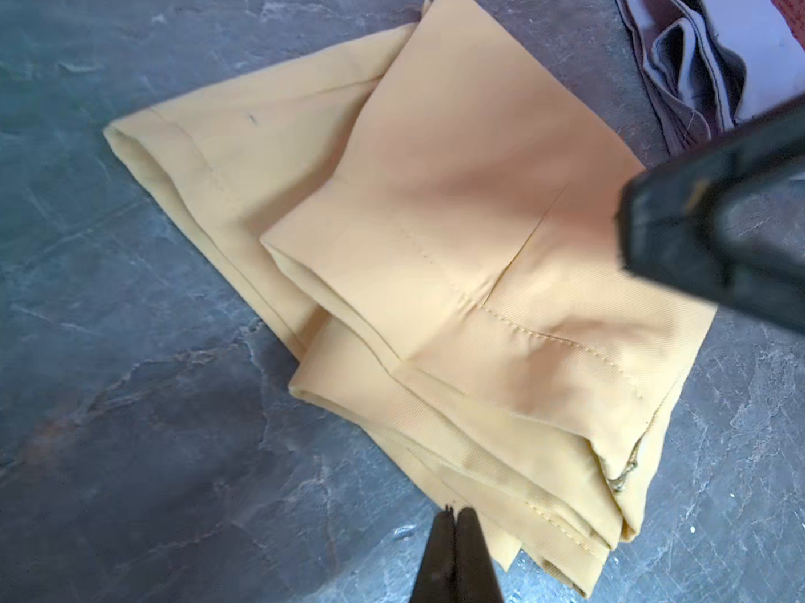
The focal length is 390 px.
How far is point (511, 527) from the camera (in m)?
0.150
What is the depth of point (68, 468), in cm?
12.4
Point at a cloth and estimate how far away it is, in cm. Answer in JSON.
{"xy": [393, 181], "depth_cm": 16.2}
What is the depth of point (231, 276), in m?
0.155
